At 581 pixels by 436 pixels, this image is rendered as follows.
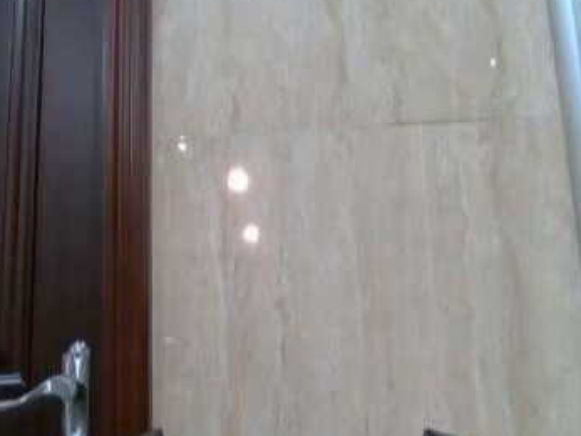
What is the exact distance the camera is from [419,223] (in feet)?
2.191

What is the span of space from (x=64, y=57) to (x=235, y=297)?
382mm

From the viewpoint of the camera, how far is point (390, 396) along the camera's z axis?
0.624 metres

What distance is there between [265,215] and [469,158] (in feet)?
0.845

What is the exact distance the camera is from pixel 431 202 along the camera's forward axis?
2.209 feet

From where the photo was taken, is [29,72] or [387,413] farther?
[29,72]

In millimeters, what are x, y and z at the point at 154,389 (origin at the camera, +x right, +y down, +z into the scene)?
(-158, 149, 619)

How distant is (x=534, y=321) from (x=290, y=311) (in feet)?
0.938

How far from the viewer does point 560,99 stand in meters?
0.706

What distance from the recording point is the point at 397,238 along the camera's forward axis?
66.4 cm

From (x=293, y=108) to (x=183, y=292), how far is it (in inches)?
8.76

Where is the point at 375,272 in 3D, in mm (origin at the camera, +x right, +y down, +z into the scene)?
(101, 49, 655)

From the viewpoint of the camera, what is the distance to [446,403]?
623mm

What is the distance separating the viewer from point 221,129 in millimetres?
692

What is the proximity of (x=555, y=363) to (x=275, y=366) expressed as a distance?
12.71 inches

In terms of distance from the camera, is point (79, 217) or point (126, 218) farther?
point (79, 217)

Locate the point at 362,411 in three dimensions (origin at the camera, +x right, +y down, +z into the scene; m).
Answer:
(0.082, 0.167, 0.621)

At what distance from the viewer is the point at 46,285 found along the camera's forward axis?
0.715 meters

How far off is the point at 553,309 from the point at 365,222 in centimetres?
23.1

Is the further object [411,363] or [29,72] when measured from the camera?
[29,72]

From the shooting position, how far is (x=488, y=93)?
704mm
